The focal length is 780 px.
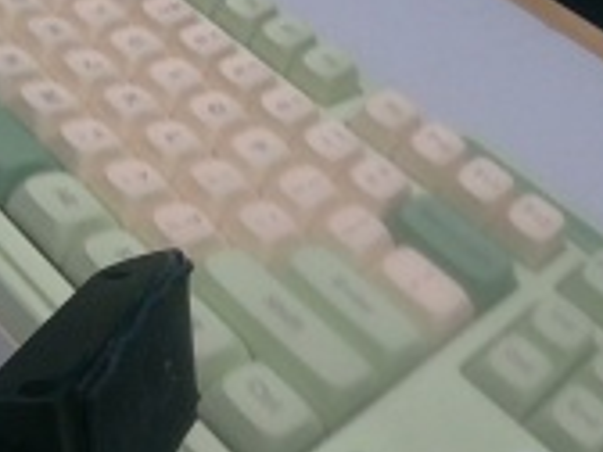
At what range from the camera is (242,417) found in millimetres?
157

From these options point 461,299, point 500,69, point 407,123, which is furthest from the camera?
point 500,69

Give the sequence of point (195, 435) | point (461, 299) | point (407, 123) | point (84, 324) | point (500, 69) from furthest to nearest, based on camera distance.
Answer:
point (500, 69) → point (407, 123) → point (461, 299) → point (195, 435) → point (84, 324)

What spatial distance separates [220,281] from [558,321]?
8.5cm

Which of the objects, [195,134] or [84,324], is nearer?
[84,324]

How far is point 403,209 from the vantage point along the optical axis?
213mm

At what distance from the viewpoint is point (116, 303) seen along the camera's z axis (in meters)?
0.085

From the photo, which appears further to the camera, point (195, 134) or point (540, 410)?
point (195, 134)

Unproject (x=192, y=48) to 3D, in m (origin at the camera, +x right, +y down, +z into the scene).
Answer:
(-0.033, -0.054, 0.248)

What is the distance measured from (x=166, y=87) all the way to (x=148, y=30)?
0.034 meters

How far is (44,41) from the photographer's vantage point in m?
0.236

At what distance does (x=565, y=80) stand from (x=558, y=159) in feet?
0.260

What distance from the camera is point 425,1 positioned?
1.351 feet

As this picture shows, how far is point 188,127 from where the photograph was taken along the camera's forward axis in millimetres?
228

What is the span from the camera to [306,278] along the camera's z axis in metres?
0.188

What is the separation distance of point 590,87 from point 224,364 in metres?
0.293

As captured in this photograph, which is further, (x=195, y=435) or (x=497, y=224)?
(x=497, y=224)

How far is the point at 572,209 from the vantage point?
0.787ft

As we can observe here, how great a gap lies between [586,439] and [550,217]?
2.77 inches

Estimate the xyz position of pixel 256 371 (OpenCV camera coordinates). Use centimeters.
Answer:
(-0.9, 3.1, 16.4)

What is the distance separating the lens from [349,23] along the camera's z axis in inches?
14.55

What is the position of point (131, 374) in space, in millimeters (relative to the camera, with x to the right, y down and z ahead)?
(-17, 15, 79)

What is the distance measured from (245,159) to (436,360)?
7.6 cm
